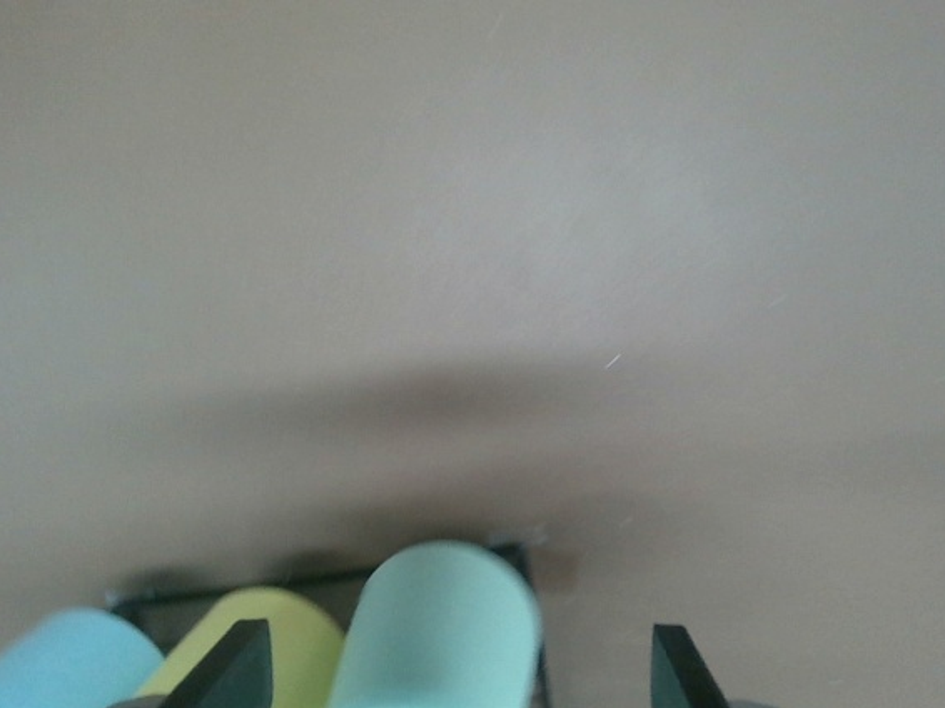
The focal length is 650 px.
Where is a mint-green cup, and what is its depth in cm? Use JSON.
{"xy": [431, 677], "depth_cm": 19.0}
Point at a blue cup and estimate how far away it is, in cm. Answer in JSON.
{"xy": [55, 677], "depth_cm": 23.2}
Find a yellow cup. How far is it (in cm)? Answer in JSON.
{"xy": [306, 640], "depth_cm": 25.0}
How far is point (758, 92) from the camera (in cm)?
30.5
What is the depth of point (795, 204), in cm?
31.3
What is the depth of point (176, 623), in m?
0.34
